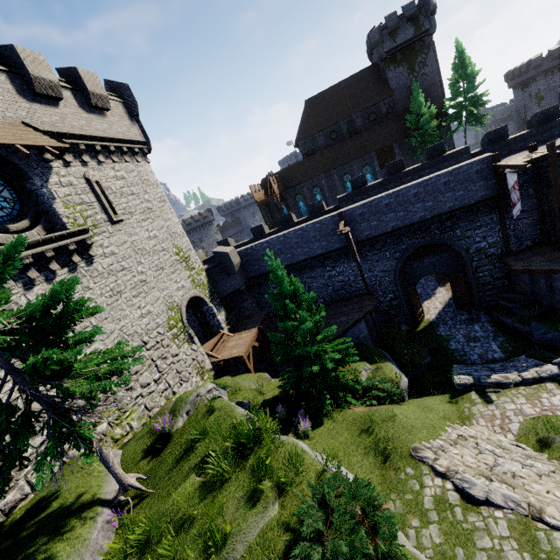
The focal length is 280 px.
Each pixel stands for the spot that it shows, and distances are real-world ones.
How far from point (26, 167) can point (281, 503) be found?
49.6 ft

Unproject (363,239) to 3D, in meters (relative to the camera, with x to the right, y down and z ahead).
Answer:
(6.27, -3.05, 21.00)

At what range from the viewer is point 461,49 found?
32.8 meters

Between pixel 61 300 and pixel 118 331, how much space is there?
6.81m

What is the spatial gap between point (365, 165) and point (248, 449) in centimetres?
4248

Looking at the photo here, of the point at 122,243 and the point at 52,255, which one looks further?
the point at 122,243

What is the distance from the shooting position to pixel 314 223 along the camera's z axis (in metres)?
21.3

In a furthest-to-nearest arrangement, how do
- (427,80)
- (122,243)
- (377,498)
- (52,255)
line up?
(427,80) > (122,243) > (52,255) > (377,498)

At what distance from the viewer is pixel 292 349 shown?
13039 mm

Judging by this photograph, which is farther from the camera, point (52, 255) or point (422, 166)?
point (422, 166)

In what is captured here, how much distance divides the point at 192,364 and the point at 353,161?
1466 inches

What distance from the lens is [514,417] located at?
35.6ft

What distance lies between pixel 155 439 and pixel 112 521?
2.28 m

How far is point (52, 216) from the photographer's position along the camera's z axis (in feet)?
39.7

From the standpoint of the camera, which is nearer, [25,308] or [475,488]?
[25,308]

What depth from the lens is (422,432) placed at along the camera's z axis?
988 cm

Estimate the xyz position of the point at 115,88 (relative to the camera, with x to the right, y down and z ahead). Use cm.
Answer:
(-1020, -1182, 1731)

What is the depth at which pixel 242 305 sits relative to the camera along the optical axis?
928 inches

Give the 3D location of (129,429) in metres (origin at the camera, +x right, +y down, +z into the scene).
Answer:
(-6.06, 5.99, 11.25)

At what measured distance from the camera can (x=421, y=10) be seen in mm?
35812

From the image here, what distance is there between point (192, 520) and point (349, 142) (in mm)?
45881

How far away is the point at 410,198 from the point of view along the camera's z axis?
63.4ft

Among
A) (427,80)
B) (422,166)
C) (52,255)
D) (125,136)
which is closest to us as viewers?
(52,255)
